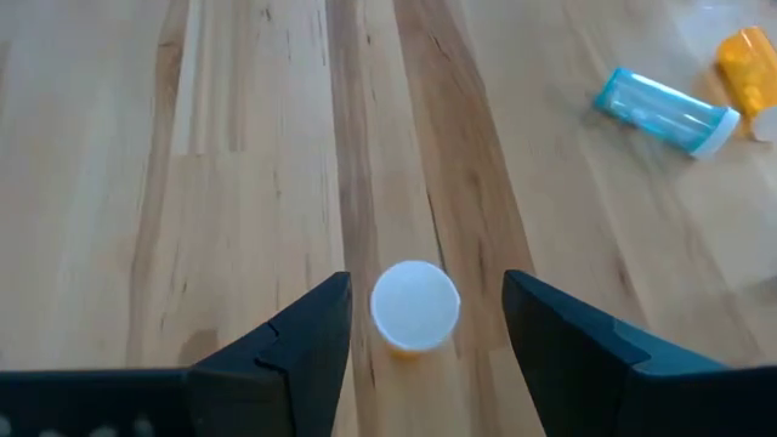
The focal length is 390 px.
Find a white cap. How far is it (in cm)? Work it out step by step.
Location: (414, 301)
Edges: (415, 261), (415, 351)
Size in pixels = 351 - 261 = 90 px
True size ≈ 2.6 cm
Depth = focal length * true size / size in pixels = 390 * 2.6 / 90 = 11.3 cm
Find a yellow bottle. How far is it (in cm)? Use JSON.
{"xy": [746, 50], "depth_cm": 22.2}
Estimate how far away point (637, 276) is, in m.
0.184
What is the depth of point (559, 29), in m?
0.248
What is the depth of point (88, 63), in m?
0.231
